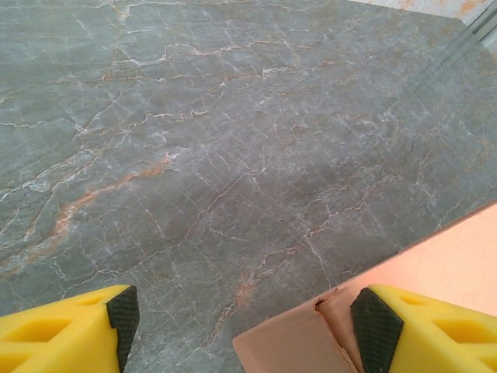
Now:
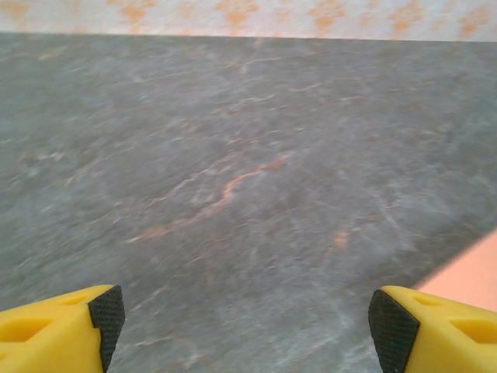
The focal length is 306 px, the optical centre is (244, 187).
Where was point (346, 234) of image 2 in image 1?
[253, 281]
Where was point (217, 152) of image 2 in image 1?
[57, 150]
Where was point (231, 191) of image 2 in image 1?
[71, 220]
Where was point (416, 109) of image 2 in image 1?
[354, 90]
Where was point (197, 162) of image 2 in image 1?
[14, 169]
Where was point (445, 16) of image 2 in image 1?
out of view
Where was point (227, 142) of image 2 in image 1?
[77, 132]
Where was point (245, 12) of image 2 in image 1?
out of view
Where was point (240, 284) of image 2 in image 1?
out of view
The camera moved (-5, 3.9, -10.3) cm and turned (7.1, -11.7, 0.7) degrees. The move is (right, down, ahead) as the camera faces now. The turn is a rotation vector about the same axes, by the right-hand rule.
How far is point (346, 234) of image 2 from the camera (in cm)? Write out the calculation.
Match in image 1: (253, 281)
Lens distortion: small
Without the rotation = (253, 281) rotated by (-7.1, 11.7, -0.7) degrees = (320, 327)
Disparity in y = 327 − 234 = 93 px
Pixels from centre = 327 − 187 = 140 px
Depth = (focal length × move down − pixels from centre × move ahead) / disparity = (306 × 3.9 − 140 × (-10.3)) / 93 = (1193.4 − (-1442)) / 93 = 2635.4 / 93 = 28.3 cm
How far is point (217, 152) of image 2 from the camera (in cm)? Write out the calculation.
Match in image 1: (57, 150)
Lens distortion: small
Without the rotation = (57, 150) rotated by (-7.1, 11.7, -0.7) degrees = (135, 192)
Disparity in x = 135 − 217 = -82 px
Pixels from centre = 135 − 244 = -109 px
Depth = (focal length × move right − pixels from centre × move ahead) / disparity = (306 × (-5) − (-109) × (-10.3)) / (-82) = (-1530 − 1122.7) / (-82) = -2652.7 / (-82) = 32.3 cm
